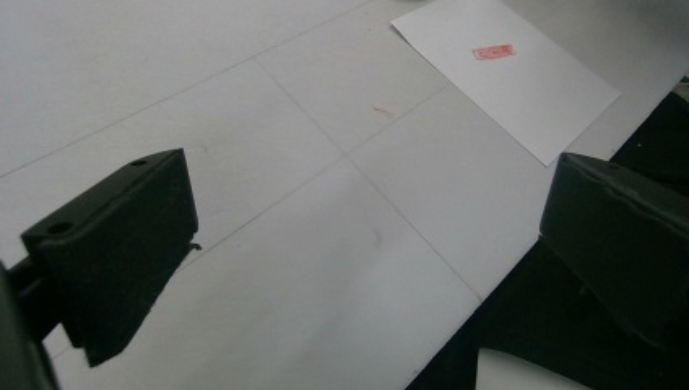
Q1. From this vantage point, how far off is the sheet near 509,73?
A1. 25.5 centimeters, roughly.

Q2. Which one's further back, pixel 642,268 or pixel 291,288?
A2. The more distant is pixel 291,288.

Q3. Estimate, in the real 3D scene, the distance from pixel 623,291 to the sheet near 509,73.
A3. About 22.7 centimeters apart.

